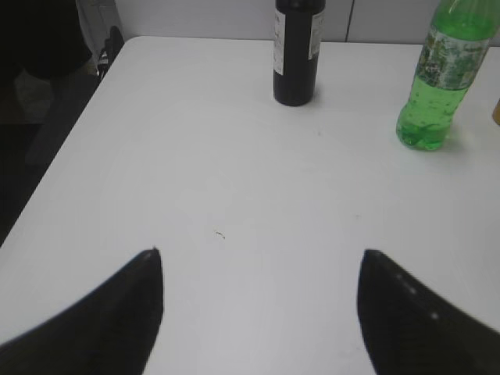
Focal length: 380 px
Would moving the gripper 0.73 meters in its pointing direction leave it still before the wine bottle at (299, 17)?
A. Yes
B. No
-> B
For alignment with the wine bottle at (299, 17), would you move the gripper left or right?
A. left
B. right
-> B
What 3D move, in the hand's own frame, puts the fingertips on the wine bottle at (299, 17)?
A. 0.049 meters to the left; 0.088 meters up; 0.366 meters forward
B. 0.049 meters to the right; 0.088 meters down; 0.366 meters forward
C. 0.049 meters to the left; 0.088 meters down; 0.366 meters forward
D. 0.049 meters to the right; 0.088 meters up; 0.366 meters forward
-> D
